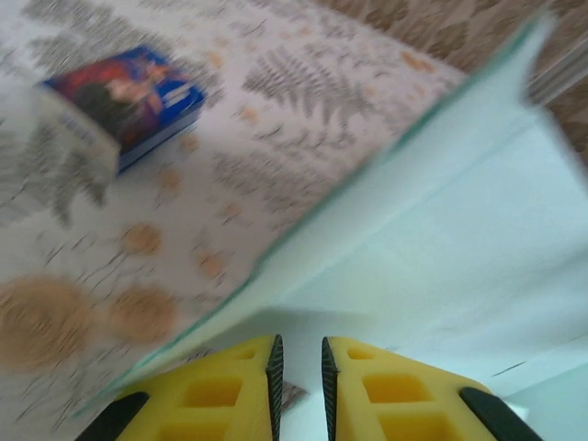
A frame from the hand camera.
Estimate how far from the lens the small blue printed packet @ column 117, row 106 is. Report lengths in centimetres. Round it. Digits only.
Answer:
18
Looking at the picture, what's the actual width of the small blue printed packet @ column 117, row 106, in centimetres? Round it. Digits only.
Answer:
7
